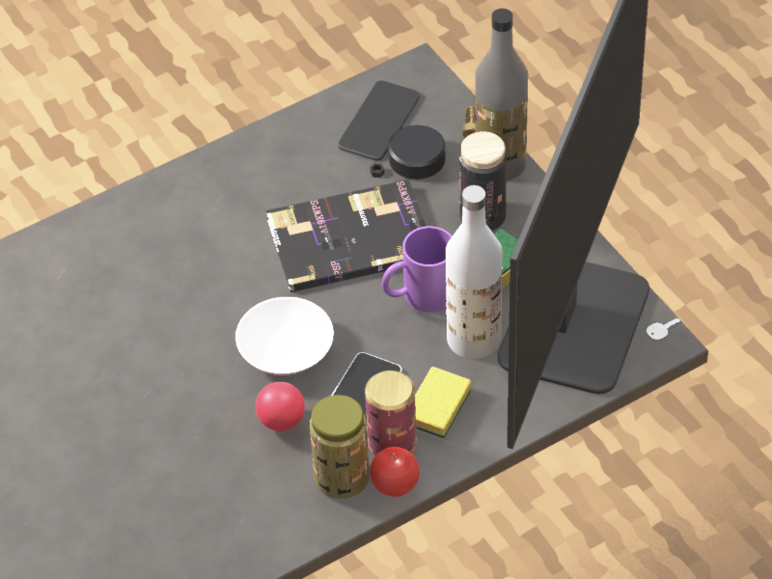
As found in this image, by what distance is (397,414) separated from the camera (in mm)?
3186

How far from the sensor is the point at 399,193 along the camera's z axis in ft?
11.672

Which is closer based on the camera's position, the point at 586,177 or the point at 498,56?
the point at 586,177

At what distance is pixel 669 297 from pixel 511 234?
1049mm

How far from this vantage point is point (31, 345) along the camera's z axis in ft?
11.204

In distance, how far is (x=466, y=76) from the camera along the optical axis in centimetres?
489.2

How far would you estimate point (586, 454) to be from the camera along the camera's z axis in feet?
14.065

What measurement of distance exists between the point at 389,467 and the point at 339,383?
20.0cm

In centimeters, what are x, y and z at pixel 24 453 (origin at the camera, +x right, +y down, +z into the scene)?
(-49.1, 22.2, 329.6)

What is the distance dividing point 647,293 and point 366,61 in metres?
1.621

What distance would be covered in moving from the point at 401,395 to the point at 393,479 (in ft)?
0.364

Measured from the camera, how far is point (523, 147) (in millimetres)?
3559

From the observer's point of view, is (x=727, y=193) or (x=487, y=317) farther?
(x=727, y=193)

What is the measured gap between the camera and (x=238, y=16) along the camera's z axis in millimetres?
5022

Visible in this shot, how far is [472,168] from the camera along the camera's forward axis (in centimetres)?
342.5

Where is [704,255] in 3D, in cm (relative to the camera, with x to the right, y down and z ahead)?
(60.1, -6.5, 457.3)
